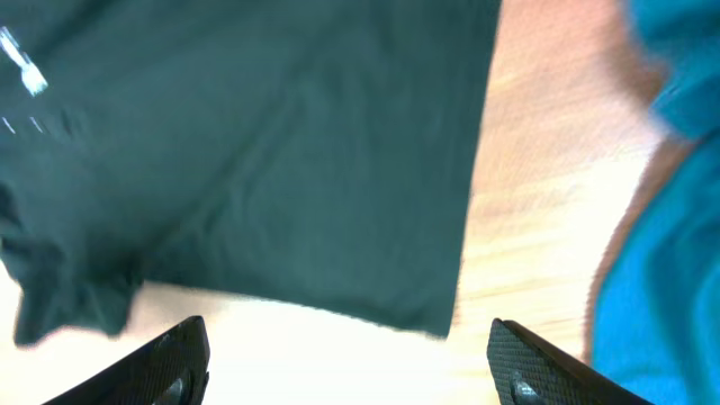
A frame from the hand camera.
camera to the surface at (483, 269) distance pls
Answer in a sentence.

The surface at (483, 269) lies at roughly 311 mm from the camera.

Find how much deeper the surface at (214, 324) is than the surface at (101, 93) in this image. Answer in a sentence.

The front-to-back separation from the surface at (101, 93) back to the surface at (214, 324) is 65 mm.

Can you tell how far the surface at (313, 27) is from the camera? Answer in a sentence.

Measured from the camera, the surface at (313, 27) is 278 mm away.

